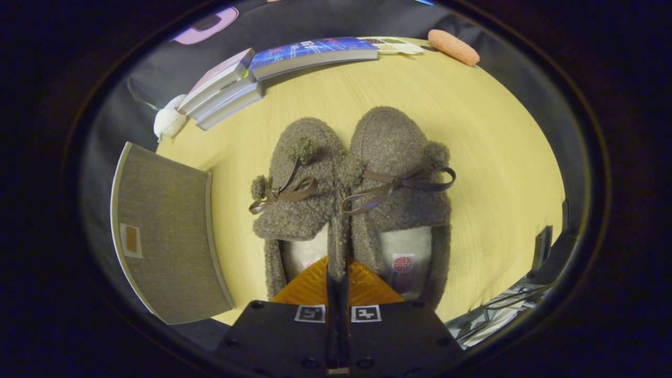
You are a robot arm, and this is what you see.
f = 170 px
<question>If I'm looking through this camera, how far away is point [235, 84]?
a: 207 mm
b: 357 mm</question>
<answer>a</answer>
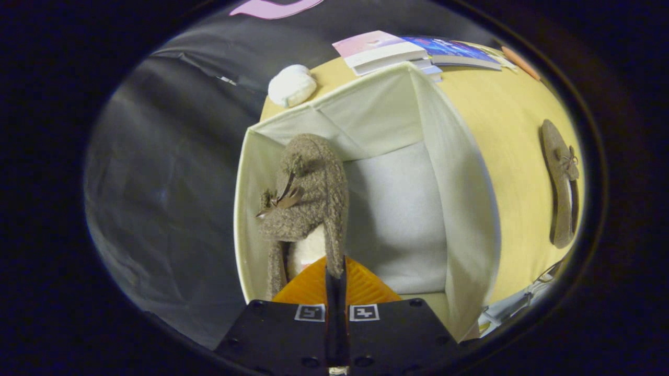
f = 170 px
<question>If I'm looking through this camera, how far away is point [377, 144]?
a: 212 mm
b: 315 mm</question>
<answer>a</answer>
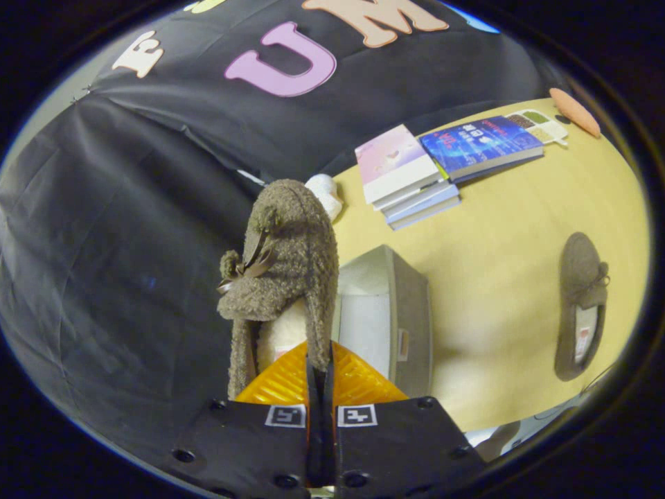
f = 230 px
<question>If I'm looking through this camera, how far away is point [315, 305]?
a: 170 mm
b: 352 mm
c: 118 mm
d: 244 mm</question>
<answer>c</answer>
